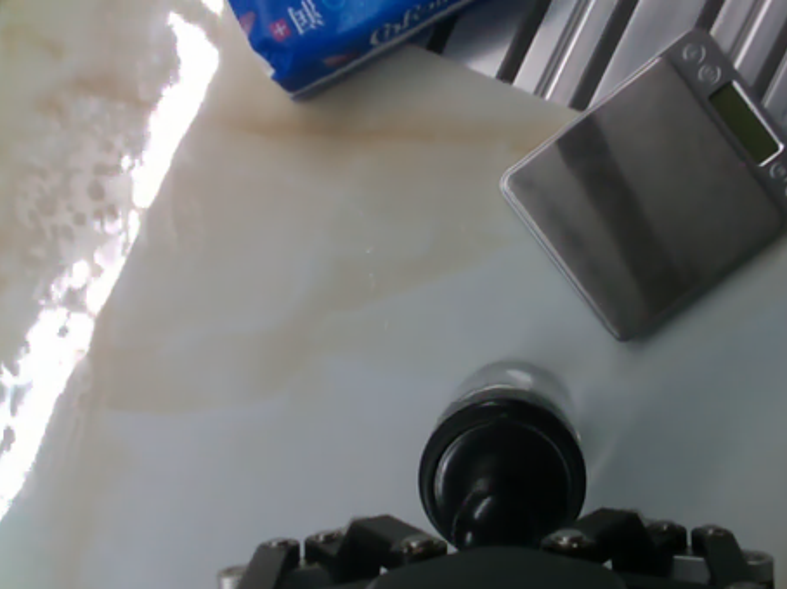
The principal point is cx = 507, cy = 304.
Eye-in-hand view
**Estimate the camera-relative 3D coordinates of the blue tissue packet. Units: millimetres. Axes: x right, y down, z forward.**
(-88, -123, 362)

